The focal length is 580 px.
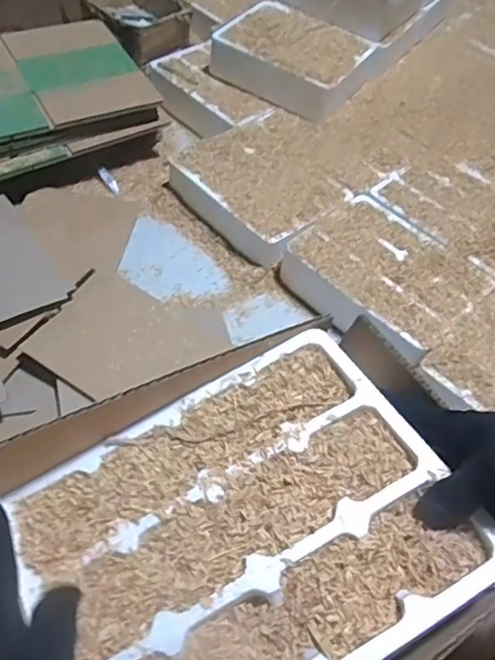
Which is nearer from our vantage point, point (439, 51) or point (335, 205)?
point (335, 205)

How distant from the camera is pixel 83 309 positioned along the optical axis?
0.753 metres

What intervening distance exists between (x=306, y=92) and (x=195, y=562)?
86.1 centimetres

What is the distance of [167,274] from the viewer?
2.824 ft

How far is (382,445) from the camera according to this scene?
356 mm

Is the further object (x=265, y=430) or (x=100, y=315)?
(x=100, y=315)

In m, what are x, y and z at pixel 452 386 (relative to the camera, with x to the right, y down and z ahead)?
(0.243, 0.068, 0.711)

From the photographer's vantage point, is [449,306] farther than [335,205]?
No

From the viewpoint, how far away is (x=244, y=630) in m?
0.307

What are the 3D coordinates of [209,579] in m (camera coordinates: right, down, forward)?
(-0.021, 0.136, 0.315)

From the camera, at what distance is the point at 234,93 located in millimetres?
1032

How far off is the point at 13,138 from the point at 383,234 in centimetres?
54.9

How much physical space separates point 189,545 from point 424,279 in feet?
1.928

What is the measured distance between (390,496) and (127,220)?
67.7 centimetres

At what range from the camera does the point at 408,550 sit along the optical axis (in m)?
0.322

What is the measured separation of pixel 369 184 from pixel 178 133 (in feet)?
1.214

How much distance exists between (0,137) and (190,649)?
742 mm

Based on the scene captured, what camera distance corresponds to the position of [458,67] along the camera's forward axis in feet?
3.771

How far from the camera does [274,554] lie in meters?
0.321

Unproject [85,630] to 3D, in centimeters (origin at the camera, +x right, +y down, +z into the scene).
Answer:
(-8.6, 15.9, 30.3)

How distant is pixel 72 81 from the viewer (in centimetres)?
92.6

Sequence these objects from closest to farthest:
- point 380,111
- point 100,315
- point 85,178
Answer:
point 100,315
point 85,178
point 380,111

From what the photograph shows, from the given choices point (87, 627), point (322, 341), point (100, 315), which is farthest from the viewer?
point (100, 315)
